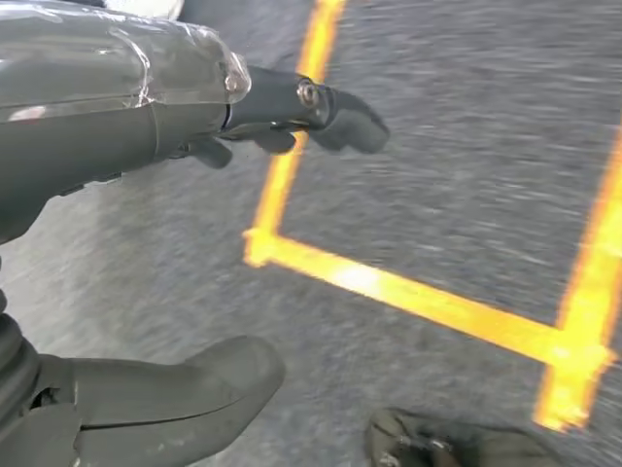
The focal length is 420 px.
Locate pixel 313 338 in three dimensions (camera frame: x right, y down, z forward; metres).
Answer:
(0.002, 0.116, 0.468)

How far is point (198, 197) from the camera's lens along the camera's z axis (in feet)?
1.891

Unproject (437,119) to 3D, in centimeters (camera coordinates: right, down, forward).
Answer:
(13.1, -11.9, 44.4)

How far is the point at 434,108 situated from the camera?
0.447m

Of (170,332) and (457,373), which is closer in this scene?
(457,373)

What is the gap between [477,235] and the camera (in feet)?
1.346

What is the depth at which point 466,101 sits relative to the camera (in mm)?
434

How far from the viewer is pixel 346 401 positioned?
0.442m

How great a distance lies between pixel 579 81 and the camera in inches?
15.38

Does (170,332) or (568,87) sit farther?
(170,332)

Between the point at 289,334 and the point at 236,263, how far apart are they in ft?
0.377

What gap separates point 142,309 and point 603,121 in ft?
1.909

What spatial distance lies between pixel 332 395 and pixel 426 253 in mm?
179

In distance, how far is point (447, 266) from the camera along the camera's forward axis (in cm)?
41.8

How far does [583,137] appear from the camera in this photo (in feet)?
1.257

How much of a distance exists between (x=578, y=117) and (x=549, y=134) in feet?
0.087

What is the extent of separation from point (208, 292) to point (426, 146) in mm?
321

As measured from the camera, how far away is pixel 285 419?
46.8cm

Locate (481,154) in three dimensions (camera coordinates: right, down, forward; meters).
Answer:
(0.166, -0.078, 0.419)

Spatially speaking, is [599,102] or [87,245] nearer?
[599,102]

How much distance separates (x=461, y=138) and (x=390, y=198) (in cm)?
9.2
